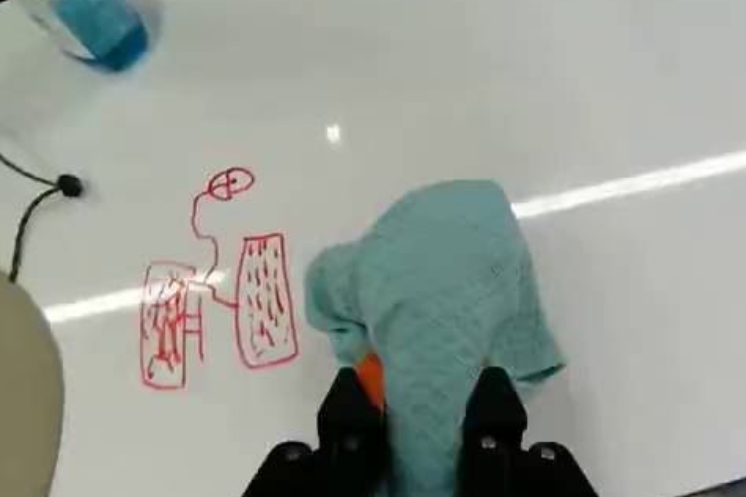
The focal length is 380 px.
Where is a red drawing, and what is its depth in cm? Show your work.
Position in the image: (262, 309)
Edges: (143, 285), (285, 268)
Size in pixels = √((285 − 143)² + (285 − 268)²) = 143 px
Physical size ≈ 11.0 cm
Depth = focal length × physical size ÷ size in pixels = 380 × 11.0 ÷ 143 = 29.2 cm
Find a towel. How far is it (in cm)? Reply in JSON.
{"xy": [432, 290], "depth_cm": 13.0}
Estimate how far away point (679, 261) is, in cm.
26.6
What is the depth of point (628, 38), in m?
0.323
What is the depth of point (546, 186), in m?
0.289
